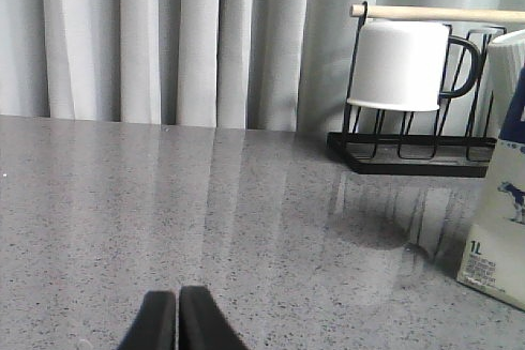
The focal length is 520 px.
Prompt: Is the breadth of the cup near (400, 61) smaller than 5cm?
Response: No.

Prompt: The cup near (400, 61) — depth? A rough figure will do.
Response: 54cm.

